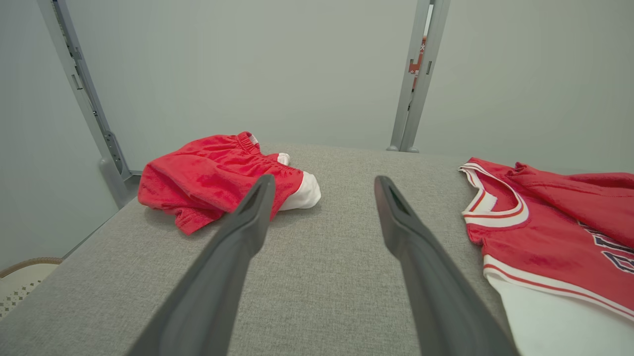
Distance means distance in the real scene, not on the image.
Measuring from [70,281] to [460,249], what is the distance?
385 millimetres

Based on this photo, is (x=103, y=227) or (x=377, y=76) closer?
(x=103, y=227)

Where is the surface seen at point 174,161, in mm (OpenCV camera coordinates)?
(-166, -9, 280)

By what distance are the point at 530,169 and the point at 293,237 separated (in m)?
0.353

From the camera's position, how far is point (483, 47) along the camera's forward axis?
2.019 feet

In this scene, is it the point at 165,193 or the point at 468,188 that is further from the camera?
the point at 468,188

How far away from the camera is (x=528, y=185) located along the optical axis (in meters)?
0.320

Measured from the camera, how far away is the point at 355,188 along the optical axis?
33.2 cm

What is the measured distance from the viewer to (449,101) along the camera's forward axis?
27.27 inches

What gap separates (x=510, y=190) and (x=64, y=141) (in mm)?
866

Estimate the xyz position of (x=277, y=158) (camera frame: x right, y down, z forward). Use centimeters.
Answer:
(-6.0, -1.7, 37.3)

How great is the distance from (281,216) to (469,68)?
668 mm

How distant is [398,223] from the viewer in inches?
3.08

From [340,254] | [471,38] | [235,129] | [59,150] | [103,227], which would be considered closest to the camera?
[340,254]

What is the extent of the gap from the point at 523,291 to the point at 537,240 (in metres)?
0.077

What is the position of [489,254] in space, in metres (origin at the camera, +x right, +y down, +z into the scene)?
(0.167, 0.082, 0.227)

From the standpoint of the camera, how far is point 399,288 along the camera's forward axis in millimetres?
210

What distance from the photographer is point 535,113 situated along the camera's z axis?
26.90 inches

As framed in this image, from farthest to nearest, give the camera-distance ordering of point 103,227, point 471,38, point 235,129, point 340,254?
point 235,129 > point 471,38 > point 103,227 > point 340,254

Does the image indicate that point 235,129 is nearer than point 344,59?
No

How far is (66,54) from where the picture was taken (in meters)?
0.511

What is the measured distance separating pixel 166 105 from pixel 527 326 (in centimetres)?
92.8

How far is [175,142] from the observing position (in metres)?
0.824
